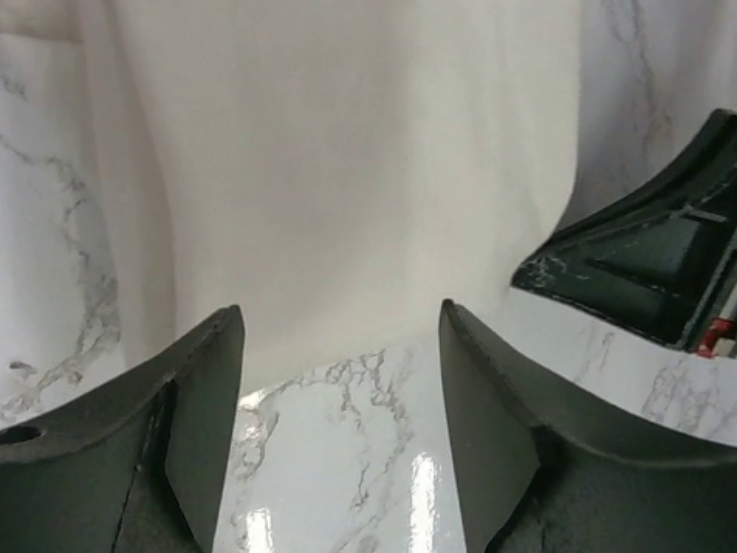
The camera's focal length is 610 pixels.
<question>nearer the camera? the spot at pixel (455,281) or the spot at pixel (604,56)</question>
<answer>the spot at pixel (455,281)</answer>
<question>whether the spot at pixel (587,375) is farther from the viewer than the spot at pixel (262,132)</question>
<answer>yes</answer>
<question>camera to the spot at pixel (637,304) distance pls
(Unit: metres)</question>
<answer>0.286m</answer>
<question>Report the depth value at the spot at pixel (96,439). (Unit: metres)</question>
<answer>0.072m</answer>
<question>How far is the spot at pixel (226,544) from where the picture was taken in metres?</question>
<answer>0.280m</answer>
